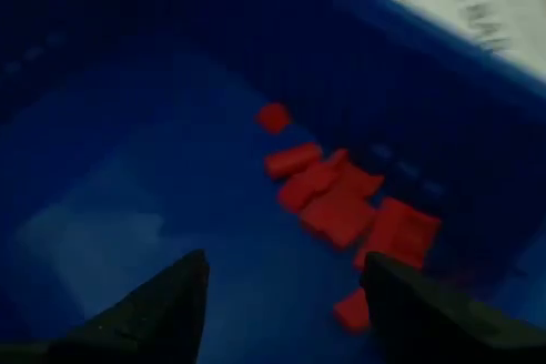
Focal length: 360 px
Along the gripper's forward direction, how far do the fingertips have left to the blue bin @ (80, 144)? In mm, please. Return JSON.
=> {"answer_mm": 362}
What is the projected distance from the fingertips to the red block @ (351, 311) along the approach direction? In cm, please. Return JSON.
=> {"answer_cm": 20.3}
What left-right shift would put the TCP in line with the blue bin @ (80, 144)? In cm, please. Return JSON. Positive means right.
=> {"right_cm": -22.4}
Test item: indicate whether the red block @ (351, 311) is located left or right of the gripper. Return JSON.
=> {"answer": "right"}
